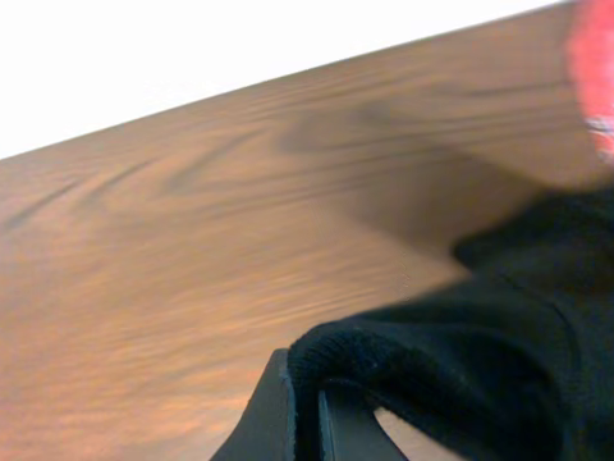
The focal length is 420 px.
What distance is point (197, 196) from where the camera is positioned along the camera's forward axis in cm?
44.0

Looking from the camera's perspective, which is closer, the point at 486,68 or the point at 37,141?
the point at 486,68

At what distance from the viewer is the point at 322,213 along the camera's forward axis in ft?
1.352

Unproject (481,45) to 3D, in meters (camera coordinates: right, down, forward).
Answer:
(0.189, -0.200, 0.447)

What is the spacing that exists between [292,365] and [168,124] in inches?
17.58

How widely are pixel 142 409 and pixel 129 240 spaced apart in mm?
168

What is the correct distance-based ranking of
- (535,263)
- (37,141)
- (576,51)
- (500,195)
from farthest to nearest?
(37,141)
(576,51)
(500,195)
(535,263)

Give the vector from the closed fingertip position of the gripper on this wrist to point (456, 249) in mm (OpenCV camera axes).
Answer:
(137, -17, 286)

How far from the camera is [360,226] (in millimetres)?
402

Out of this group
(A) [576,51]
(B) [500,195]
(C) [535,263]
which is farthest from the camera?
(A) [576,51]

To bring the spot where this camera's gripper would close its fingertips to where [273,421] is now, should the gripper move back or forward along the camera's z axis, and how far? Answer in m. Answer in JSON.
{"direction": "back", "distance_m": 0.029}

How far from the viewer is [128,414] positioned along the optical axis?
14.84 inches

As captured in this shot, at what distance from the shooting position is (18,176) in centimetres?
48.7

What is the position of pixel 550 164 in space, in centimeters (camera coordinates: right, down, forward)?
(23.1, -6.3, 39.3)

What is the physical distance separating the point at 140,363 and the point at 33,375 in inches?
4.39

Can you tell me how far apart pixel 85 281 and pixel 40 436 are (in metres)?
0.147

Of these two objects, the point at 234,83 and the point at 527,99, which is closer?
the point at 527,99

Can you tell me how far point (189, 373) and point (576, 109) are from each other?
0.450 m

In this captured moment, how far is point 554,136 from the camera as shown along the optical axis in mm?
401

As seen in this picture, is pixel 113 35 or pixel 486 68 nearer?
pixel 113 35

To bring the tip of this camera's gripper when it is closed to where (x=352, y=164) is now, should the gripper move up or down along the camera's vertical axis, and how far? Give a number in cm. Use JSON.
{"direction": "up", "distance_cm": 10.2}

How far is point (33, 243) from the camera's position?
452 millimetres

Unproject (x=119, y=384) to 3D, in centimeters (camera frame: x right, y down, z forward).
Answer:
(-17.6, 14.5, 38.7)

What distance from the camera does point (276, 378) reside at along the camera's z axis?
80 millimetres

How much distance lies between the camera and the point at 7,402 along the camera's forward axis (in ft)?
1.305

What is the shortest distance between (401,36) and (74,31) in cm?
32.5

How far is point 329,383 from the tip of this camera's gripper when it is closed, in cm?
1.9
